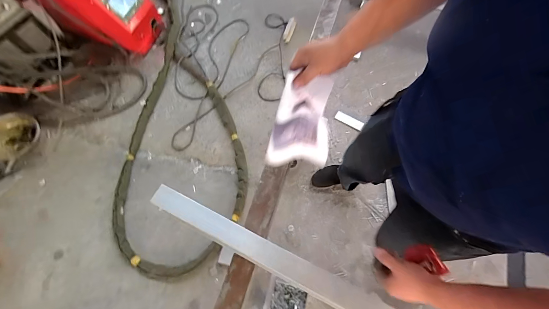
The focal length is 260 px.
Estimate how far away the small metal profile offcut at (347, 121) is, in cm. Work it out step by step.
Edge pixels: (335, 114), (362, 127)
True size ≈ 16.7 cm
Size in the image = √((362 − 335)² + (127 − 114)²) = 30 px
Distance from the camera = focal length × true size / size in the image = 260 × 16.7 / 30 = 144.7 cm
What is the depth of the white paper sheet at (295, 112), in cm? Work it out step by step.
Edge pixels: (300, 69), (287, 163)
True size ≈ 21.9 cm
Size in the image = √((300 − 287)² + (163 − 69)²) = 95 px
Distance from the camera = focal length × true size / size in the image = 260 × 21.9 / 95 = 59.9 cm
